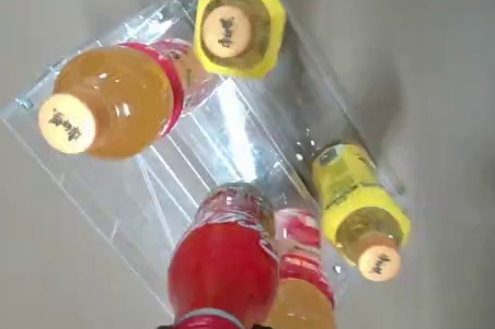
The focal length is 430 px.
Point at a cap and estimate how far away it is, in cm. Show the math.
Position in the image: (227, 30)
Edge pixels: (202, 31), (252, 31)
Apparent size = 252 - 202 = 50 px
True size ≈ 2.9 cm
Depth = focal length * true size / apparent size = 430 * 2.9 / 50 = 24.9 cm
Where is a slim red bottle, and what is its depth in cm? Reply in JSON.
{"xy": [225, 267], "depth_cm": 16.7}
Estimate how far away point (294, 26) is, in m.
0.438
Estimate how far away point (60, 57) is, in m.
0.481
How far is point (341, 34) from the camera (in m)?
0.436
